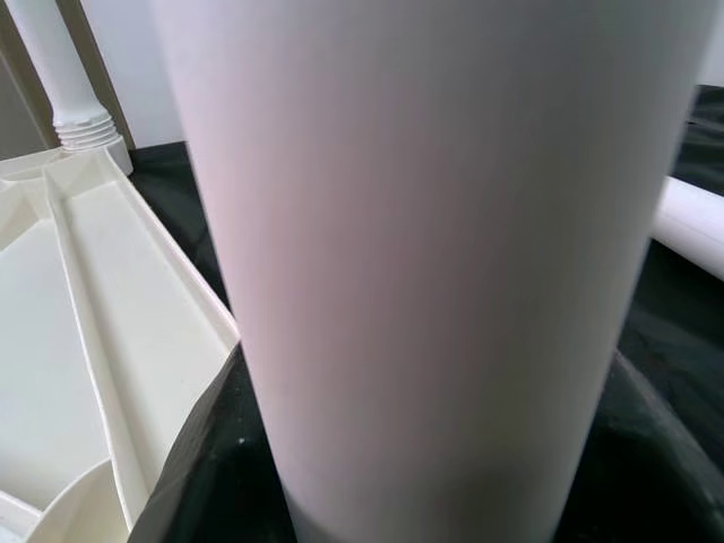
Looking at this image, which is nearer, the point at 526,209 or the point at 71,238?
the point at 526,209

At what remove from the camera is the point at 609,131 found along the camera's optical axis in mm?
41

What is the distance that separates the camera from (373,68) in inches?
1.51

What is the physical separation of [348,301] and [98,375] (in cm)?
18.8

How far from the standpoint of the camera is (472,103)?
0.127ft

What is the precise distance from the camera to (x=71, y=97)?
39.7 cm

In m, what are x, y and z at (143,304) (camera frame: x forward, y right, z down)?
(0.250, -0.120, 0.021)

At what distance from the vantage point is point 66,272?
26.3 centimetres

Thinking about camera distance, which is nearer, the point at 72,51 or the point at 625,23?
the point at 625,23

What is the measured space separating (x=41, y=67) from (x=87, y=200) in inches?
4.52

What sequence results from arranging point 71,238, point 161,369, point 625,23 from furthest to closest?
point 71,238 → point 161,369 → point 625,23

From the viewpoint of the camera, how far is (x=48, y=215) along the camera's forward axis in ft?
1.18

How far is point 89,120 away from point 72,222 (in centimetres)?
11.9

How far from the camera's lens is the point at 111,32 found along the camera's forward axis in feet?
1.40

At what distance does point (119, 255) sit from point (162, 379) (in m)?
0.13

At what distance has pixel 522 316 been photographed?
0.05m

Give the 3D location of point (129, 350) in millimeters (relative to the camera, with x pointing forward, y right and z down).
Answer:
(219, -112, 40)

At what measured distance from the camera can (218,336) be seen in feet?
0.74

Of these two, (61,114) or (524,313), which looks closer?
(524,313)

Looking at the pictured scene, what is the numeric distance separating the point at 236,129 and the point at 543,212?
0.03m

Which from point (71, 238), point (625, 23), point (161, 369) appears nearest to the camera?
point (625, 23)

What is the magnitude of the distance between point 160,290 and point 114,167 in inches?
8.05

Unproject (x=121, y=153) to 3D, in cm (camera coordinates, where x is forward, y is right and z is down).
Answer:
(42.7, -22.5, -10.6)
